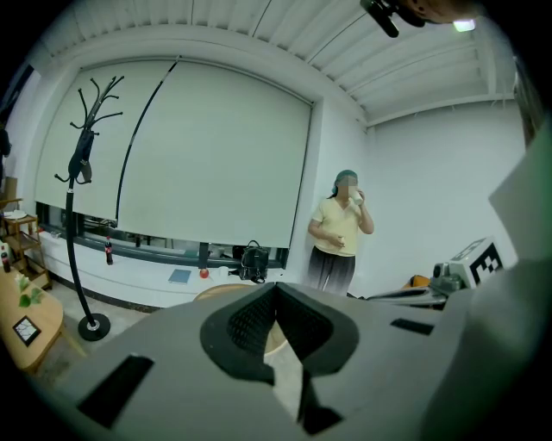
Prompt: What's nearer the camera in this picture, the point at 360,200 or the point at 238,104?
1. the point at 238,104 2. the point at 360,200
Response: 2. the point at 360,200

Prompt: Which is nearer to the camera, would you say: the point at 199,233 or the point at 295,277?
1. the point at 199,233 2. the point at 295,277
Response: 1. the point at 199,233

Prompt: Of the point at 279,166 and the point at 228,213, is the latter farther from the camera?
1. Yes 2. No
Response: 2. No

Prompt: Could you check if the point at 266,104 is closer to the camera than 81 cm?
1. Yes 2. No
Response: 2. No

